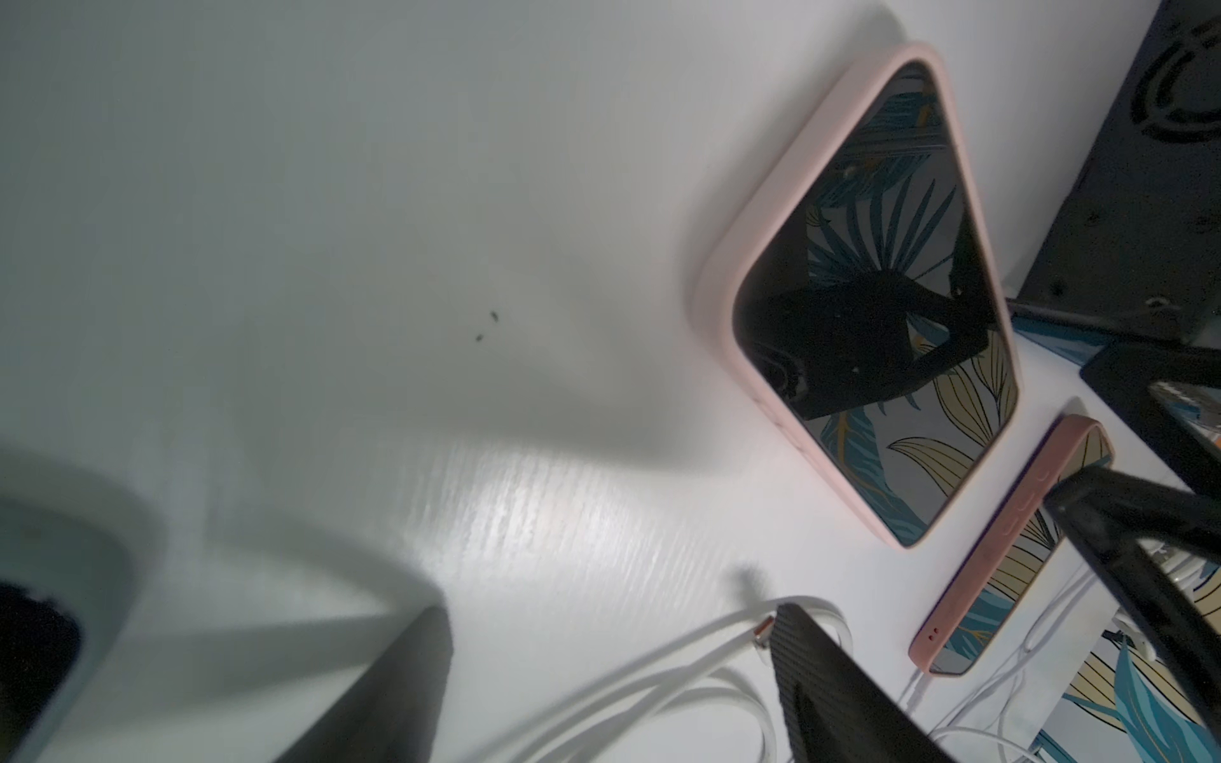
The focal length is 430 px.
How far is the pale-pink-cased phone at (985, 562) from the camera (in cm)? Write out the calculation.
True span ≈ 14.7 cm
Endpoints: (913, 662), (1089, 418)
Span in the image = √((1089 − 913)² + (662 − 418)²) = 301 px
Depth = focal length × true span ÷ span in the image = 430 × 14.7 ÷ 301 = 21.0 cm
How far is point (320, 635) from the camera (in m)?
0.08
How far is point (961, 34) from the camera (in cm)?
10.6
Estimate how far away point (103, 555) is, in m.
0.06
